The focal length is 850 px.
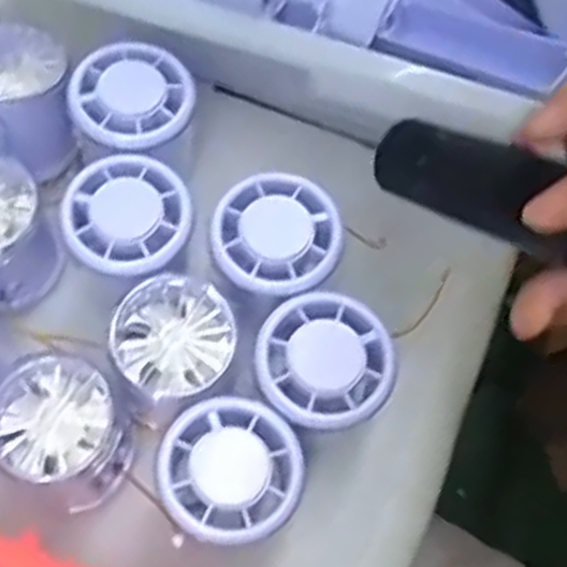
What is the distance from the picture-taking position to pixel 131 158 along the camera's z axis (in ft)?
1.235

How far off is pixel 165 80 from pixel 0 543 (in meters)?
0.216

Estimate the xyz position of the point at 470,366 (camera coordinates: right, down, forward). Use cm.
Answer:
(8.8, 4.1, 41.4)

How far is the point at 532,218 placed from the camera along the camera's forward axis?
288mm

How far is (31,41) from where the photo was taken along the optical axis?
0.403m

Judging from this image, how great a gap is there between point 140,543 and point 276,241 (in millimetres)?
145

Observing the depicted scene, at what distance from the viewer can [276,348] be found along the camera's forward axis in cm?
35.1

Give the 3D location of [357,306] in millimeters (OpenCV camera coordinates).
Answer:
(30, 10, 357)

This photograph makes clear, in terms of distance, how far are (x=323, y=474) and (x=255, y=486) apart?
0.067m

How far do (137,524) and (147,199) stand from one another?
143 millimetres

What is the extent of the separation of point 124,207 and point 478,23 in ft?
0.658

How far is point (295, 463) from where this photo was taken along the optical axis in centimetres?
33.3

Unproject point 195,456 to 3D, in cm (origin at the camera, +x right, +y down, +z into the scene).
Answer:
(-3.5, 6.9, 33.0)

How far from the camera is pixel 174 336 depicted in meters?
0.354

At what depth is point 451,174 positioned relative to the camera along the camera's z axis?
0.340 meters

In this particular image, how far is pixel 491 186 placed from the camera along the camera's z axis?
1.081 feet

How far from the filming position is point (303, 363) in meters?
0.348

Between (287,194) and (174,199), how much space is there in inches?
1.94
